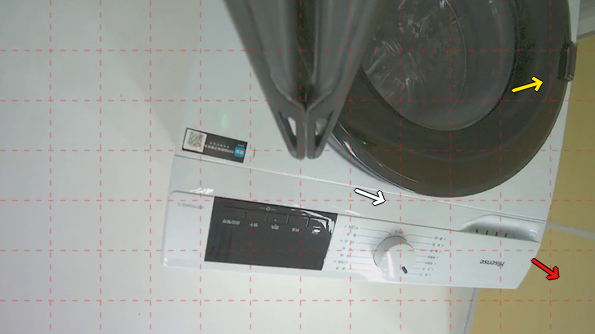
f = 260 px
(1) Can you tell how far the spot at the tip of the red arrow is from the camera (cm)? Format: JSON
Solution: {"estimate_cm": 77.4}
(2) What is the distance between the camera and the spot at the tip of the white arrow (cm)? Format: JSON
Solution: {"estimate_cm": 34.6}
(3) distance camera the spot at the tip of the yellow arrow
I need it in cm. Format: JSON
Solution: {"estimate_cm": 36.8}
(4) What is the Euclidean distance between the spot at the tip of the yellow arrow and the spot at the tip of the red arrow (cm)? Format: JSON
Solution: {"estimate_cm": 79.2}
